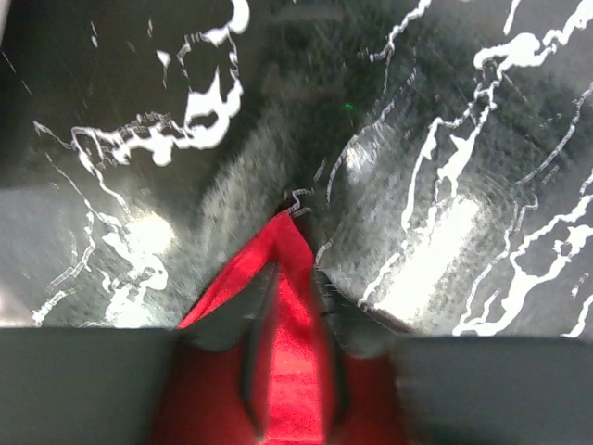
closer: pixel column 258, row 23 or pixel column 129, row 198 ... Pixel column 258, row 23
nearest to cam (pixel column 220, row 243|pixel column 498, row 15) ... Pixel column 498, row 15
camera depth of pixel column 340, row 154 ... 13.3 centimeters
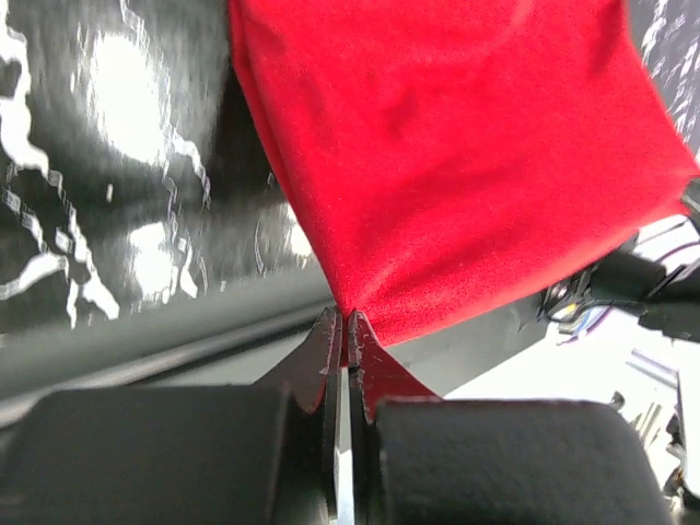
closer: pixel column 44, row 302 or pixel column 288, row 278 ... Pixel column 44, row 302
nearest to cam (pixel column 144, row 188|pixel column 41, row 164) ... Pixel column 41, row 164
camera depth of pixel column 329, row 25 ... 18.5 centimeters
